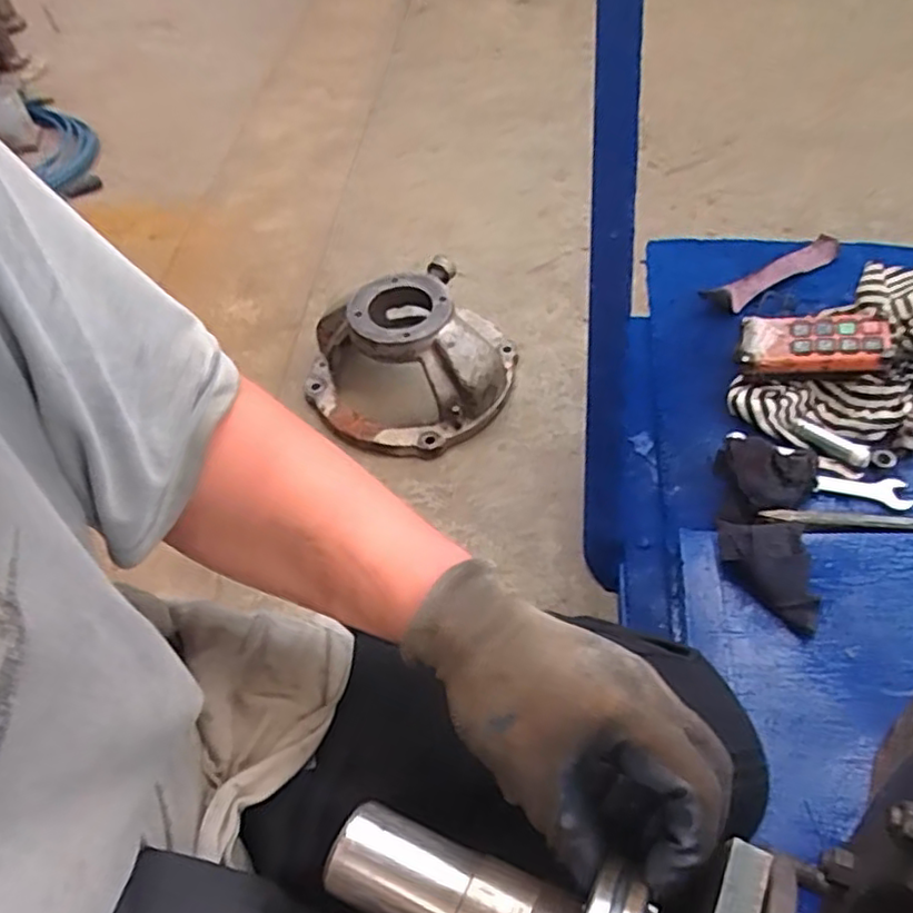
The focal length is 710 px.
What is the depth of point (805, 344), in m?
0.799
